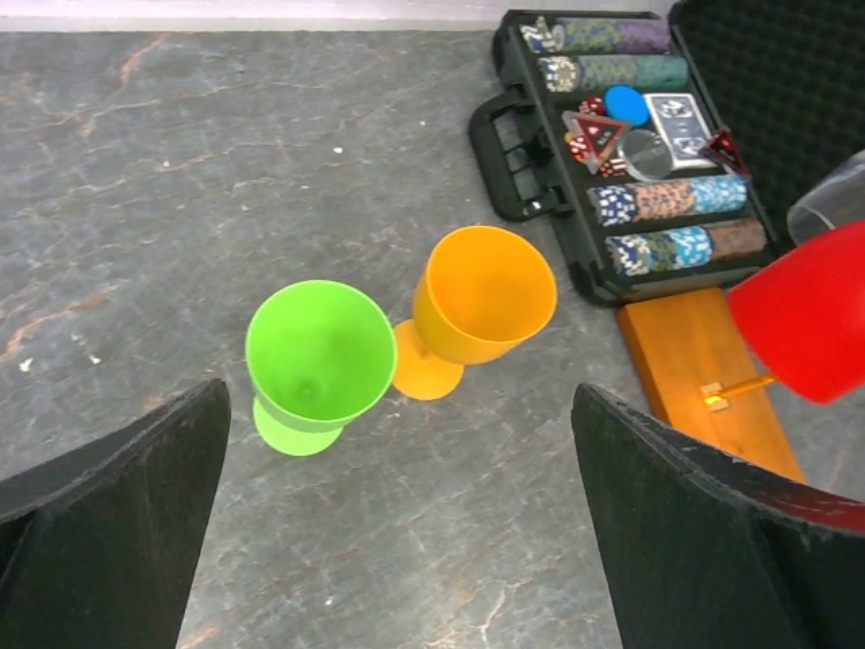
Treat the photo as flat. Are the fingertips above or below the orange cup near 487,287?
In the photo, the fingertips are below the orange cup near 487,287.
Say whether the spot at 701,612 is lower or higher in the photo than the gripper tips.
In the photo, the spot at 701,612 appears lower than the gripper tips.
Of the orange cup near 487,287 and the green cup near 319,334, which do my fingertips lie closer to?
Considering the orange cup near 487,287 and the green cup near 319,334, the one nearest the gripper tips turns out to be the green cup.
